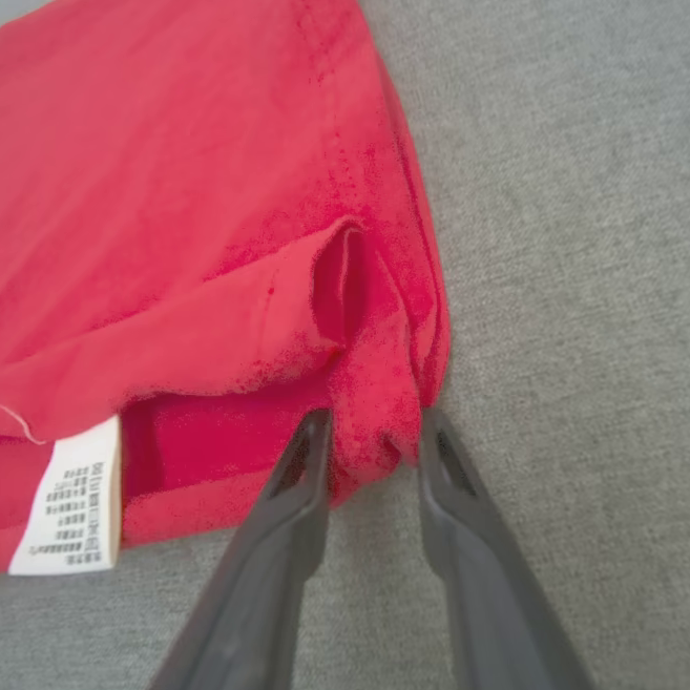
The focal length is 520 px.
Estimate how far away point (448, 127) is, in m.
0.125
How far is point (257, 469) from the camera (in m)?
0.118
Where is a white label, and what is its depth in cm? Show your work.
Location: (71, 500)
Edges: (64, 439), (64, 575)
Apparent span = 575 - 439 = 136 px
Physical span ~ 3.2 cm
Distance = focal length * physical span / apparent span = 520 * 3.2 / 136 = 12.2 cm
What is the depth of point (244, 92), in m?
0.146
